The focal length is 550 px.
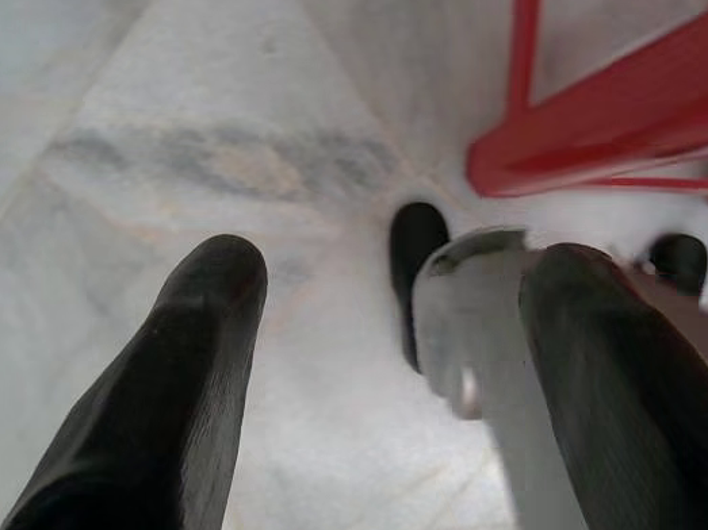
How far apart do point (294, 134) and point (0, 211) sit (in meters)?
0.351

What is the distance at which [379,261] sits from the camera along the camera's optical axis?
0.640 metres

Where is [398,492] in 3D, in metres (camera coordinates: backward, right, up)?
(-0.677, 0.055, -0.278)

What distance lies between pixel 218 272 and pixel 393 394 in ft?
1.957

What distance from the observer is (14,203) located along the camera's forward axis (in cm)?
63.2

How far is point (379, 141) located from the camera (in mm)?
621

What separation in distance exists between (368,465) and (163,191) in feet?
1.331

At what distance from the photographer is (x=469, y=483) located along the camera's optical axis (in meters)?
0.679

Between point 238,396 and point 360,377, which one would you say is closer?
point 238,396

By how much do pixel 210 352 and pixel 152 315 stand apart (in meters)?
0.013

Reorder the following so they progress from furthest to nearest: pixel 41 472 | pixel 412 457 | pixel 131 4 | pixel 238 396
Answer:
pixel 412 457 → pixel 131 4 → pixel 238 396 → pixel 41 472

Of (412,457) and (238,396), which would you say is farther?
(412,457)

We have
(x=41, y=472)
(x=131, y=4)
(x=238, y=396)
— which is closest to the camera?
(x=41, y=472)

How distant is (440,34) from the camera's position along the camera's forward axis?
60.5 centimetres

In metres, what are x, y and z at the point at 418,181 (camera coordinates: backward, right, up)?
(-0.627, 0.074, 0.094)

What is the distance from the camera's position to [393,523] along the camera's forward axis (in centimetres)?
68.2

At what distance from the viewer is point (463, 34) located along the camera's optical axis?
60.5cm

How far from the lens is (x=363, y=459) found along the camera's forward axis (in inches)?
26.40

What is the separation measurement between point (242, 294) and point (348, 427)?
607 mm

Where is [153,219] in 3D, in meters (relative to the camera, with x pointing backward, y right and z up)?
(-0.635, -0.230, 0.052)

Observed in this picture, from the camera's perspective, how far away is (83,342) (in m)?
0.655

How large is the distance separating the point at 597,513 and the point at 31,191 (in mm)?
696

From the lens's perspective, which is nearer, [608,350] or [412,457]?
[608,350]
